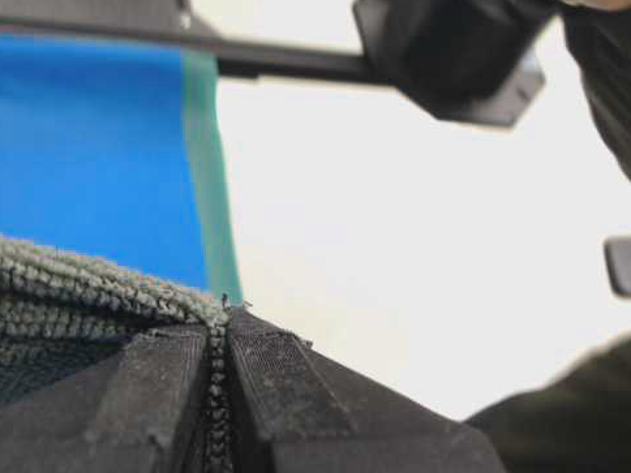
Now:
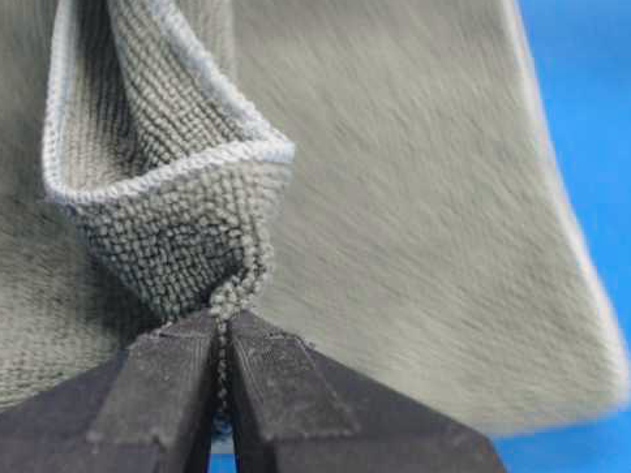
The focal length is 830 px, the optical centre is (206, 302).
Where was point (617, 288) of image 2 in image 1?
out of view
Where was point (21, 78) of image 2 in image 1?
out of view
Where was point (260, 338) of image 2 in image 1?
moved
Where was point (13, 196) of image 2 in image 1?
out of view
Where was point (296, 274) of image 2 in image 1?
out of view
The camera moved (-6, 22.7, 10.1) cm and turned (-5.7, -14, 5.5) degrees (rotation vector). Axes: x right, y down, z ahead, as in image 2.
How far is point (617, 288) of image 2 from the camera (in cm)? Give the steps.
Match in image 1: out of view, so can't triangulate
Depth by eye ≈ 21.4 cm
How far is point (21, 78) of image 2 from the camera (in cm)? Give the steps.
Match in image 1: out of view, so can't triangulate
Depth by eye ≈ 21.1 cm
